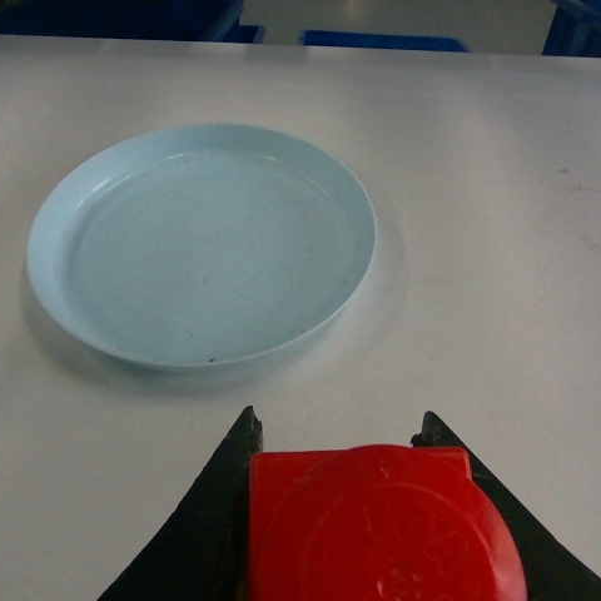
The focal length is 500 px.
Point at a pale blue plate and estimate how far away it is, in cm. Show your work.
Pixel: (198, 244)
Endpoints: (29, 274), (374, 216)
Size in pixels = sqrt((374 - 29)^2 + (274 - 216)^2) = 350 px
Real size: about 18.3 cm
Distance from the camera = focal length * real size / size in pixels = 500 * 18.3 / 350 = 26.1 cm
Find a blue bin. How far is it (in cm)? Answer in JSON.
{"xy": [590, 28], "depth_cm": 69.8}
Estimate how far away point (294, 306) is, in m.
0.26
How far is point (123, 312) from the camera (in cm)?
25.4
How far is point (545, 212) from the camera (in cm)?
31.6
